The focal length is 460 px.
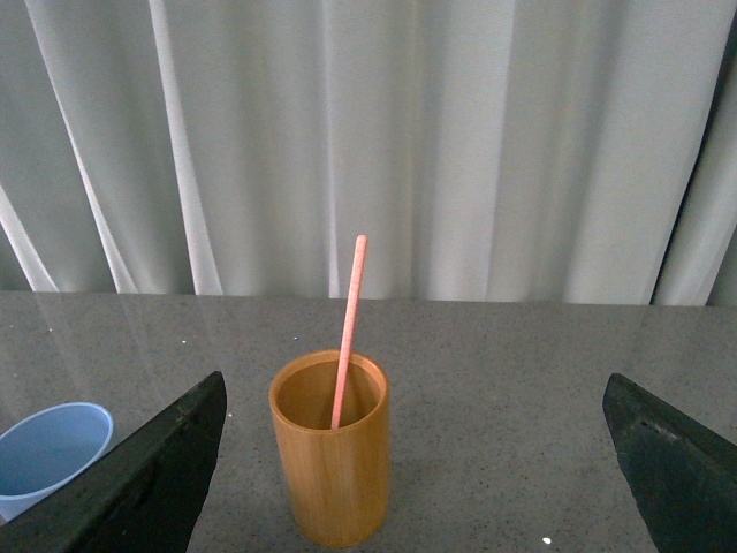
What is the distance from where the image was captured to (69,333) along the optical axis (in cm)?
60.2

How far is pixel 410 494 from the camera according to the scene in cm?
38.9

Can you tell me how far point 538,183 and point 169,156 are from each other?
18.78 inches

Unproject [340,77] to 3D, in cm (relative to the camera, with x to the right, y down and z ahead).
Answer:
(-3.1, -22.6, 50.5)

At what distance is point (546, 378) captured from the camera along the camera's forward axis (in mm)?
515

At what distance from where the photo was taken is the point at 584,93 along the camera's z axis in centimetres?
51.1

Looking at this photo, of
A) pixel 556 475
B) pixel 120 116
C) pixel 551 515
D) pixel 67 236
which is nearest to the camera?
pixel 551 515

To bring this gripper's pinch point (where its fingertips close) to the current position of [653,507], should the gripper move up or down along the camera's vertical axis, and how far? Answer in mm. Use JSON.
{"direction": "down", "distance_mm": 20}

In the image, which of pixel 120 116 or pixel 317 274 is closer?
pixel 120 116

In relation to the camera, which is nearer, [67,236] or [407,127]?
[407,127]

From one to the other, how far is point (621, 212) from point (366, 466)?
0.465 metres

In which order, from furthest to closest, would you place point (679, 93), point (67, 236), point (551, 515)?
1. point (67, 236)
2. point (679, 93)
3. point (551, 515)

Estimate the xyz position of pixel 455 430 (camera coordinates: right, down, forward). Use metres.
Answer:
(0.085, 0.146, 0.451)

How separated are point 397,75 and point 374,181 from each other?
0.412 ft

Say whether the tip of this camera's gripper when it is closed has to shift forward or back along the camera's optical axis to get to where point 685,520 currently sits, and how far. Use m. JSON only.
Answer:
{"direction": "back", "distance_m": 0.023}

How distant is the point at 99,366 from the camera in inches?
21.38

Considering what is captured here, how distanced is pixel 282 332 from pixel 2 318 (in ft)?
1.313

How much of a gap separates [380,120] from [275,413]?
368 millimetres

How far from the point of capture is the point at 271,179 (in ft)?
1.986

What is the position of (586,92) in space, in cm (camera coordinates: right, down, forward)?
(24.5, -21.3, 51.0)

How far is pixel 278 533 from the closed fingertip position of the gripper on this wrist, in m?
0.323

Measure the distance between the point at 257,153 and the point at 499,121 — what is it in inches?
11.67

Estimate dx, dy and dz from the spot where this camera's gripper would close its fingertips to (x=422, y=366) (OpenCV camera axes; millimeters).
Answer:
(54, 76, 436)

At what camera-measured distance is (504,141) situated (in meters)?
0.531

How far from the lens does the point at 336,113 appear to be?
0.526 metres

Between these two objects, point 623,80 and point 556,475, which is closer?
point 556,475

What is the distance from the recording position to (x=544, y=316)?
2.050 feet
